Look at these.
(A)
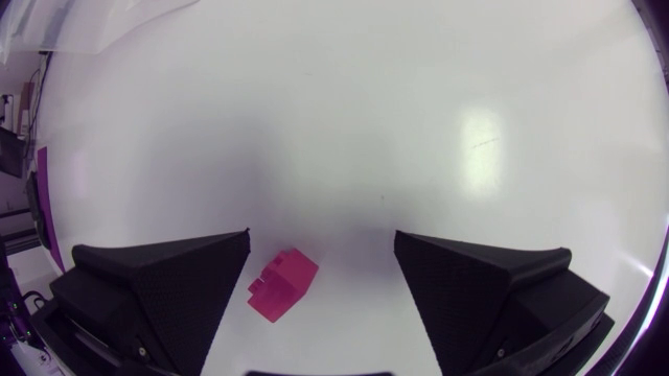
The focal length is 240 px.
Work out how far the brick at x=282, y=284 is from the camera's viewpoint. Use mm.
~108 millimetres.

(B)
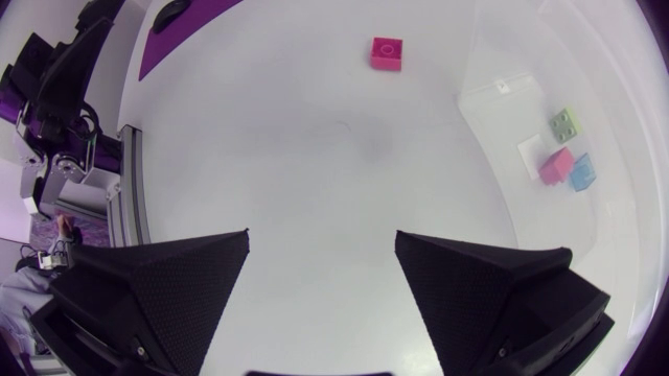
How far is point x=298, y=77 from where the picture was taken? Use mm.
~261 millimetres.

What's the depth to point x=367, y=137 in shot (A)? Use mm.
~125 millimetres.

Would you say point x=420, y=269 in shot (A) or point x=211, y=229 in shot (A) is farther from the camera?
Point x=211, y=229 in shot (A).

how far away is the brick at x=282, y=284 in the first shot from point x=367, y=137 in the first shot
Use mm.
~88 millimetres.

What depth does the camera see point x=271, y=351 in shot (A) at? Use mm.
~152 millimetres.

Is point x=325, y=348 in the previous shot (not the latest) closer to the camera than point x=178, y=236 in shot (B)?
Yes.

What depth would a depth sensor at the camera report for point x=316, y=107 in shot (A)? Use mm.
~129 millimetres.

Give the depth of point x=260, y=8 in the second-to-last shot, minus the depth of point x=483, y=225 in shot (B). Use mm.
-50 millimetres.

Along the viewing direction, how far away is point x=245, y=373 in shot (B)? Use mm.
~201 millimetres.

